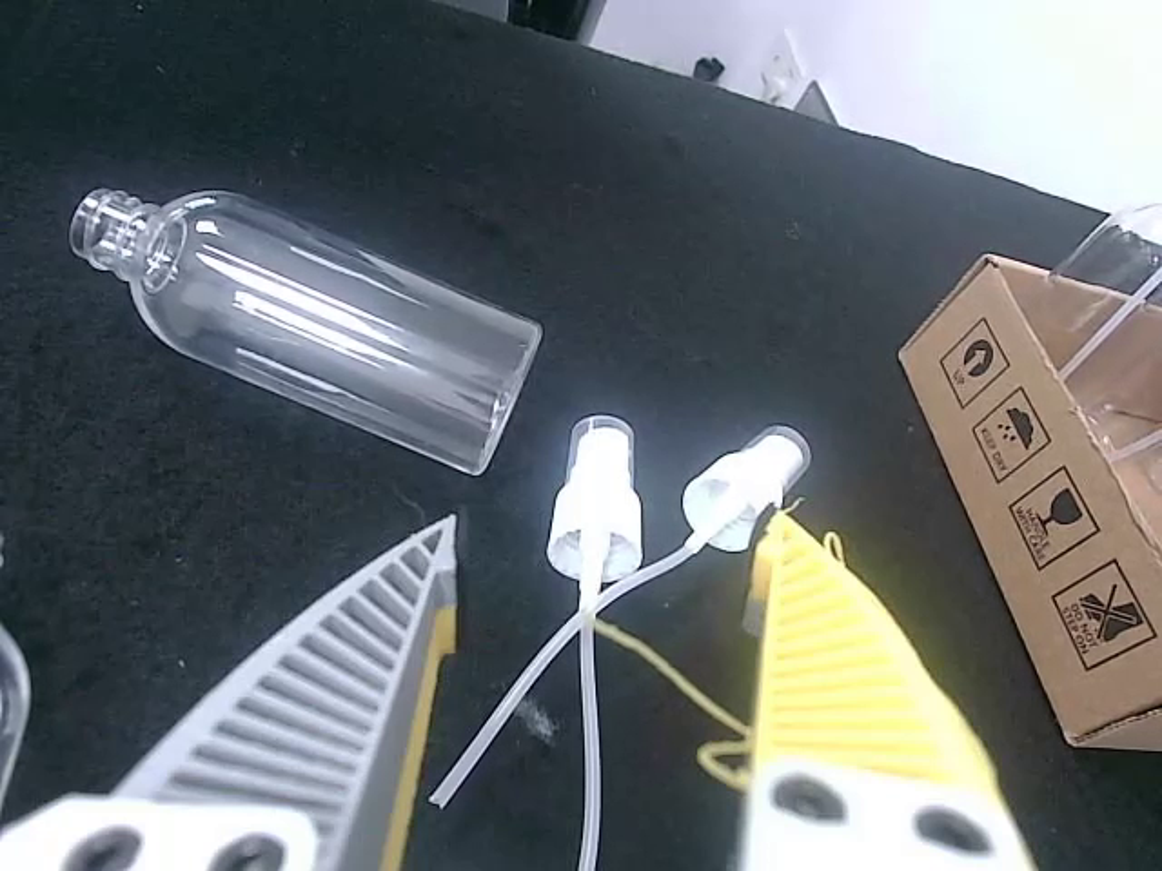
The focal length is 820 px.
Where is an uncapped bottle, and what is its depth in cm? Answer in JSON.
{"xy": [329, 327], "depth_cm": 20.5}
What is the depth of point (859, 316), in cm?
33.8
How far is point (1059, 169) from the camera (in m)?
0.93
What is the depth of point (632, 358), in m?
0.28
